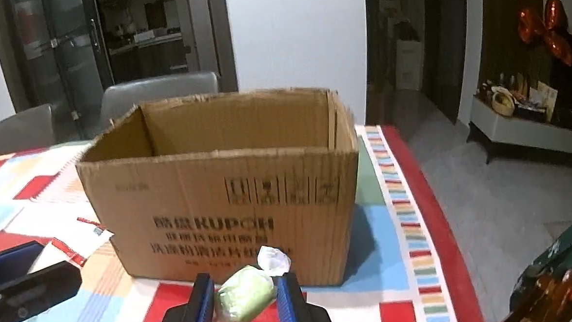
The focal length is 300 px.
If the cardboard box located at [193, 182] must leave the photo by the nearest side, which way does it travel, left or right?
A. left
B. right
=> A.
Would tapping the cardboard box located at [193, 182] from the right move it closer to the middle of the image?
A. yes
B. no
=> B.
